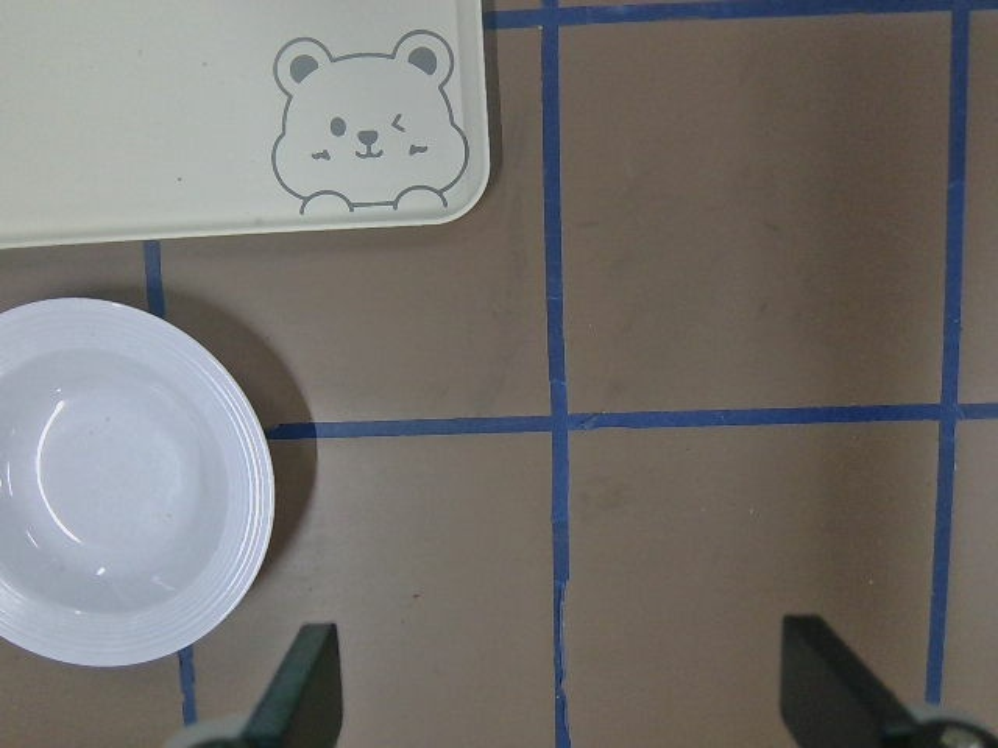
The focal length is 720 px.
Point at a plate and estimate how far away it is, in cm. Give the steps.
Position in the image: (136, 476)
Edges: (137, 310), (137, 661)
Apparent span = 661 − 310 = 351 px
Physical span ≈ 21.5 cm
Depth = focal length × physical span / apparent span = 720 × 21.5 / 351 = 44.1 cm
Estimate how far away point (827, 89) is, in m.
0.416
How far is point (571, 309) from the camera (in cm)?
43.5
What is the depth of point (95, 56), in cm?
42.0
